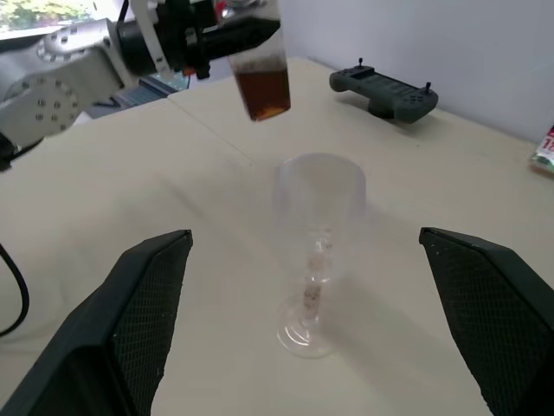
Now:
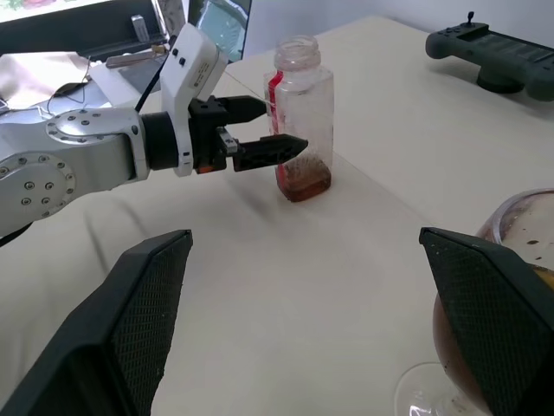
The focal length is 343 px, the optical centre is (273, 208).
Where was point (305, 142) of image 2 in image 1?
moved
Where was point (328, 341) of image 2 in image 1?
[237, 288]
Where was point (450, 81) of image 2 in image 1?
[349, 109]
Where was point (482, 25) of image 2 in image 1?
[369, 68]
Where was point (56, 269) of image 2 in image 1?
[22, 256]
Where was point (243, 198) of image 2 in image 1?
[180, 197]
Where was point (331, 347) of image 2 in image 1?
[239, 292]
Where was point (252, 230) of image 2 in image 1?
[186, 219]
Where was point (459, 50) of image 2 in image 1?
[352, 86]
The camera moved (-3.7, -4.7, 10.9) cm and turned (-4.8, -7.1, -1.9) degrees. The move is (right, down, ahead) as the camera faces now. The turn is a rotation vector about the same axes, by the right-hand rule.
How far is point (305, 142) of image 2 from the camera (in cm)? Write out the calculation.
Match in image 1: it moved, so can't triangulate
Depth by eye ~ 33.1 cm
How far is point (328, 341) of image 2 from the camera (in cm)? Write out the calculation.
Match in image 1: (237, 288)
Lens distortion: small
Without the rotation = (237, 288) rotated by (4.8, 7.1, 1.9) degrees = (278, 257)
Disparity in y = 257 - 341 = -84 px
Pixels from centre = 257 - 208 = 49 px
Depth = (focal length * move down - pixels from centre * move ahead) / disparity = (343 * (-4.7) - 49 * 10.9) / (-84) = (-1612.1 - 534.1) / (-84) = -2146.2 / (-84) = 25.5 cm
